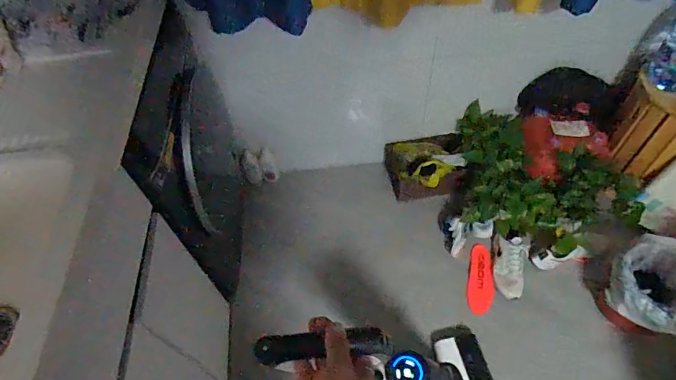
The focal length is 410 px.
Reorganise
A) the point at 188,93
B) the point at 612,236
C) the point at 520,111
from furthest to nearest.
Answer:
the point at 520,111 > the point at 612,236 > the point at 188,93

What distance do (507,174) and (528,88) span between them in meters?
0.358

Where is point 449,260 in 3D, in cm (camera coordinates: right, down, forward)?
(43.2, 27.4, 160.0)

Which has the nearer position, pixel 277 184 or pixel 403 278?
pixel 403 278

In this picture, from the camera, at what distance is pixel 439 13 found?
137.7 cm

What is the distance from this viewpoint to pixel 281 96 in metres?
1.651

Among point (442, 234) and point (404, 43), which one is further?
point (442, 234)

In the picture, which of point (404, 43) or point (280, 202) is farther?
point (280, 202)

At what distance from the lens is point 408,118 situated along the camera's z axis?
67.16 inches

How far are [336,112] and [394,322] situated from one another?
0.872 m

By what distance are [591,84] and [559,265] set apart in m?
0.683

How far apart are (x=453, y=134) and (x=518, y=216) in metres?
0.419

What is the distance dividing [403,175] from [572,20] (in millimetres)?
818

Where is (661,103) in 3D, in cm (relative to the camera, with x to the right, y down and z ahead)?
(113.7, -30.2, 145.6)

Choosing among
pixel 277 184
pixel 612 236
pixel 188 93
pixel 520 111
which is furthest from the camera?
pixel 277 184

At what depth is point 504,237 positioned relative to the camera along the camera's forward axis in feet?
5.109

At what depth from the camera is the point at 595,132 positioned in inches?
59.78

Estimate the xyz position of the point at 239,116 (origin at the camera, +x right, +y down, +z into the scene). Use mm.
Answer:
(-394, -293, 1660)

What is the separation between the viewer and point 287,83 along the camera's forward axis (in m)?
1.603

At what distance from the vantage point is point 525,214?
5.025ft

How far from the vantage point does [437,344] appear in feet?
4.603

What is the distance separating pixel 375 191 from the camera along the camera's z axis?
1.817 meters

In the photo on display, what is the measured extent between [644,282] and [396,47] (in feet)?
3.725
